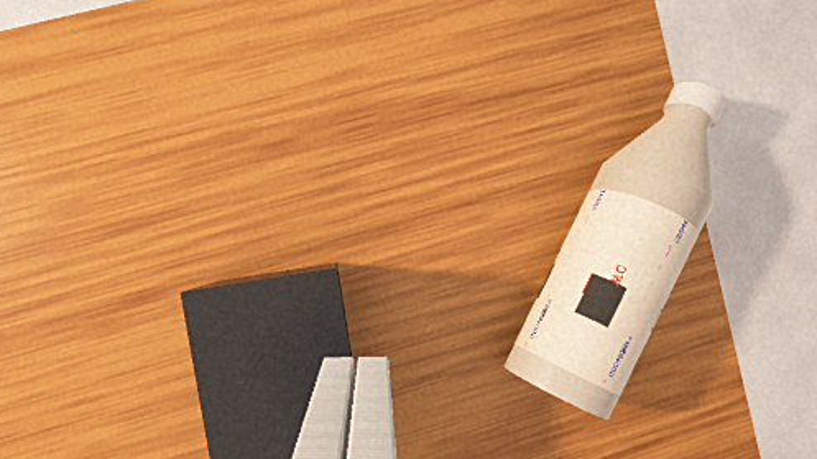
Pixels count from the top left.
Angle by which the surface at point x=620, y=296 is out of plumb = 81 deg
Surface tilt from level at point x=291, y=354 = 0 deg
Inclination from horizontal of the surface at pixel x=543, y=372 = 43 deg
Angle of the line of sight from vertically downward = 7 deg
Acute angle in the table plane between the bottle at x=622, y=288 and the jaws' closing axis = 63 deg
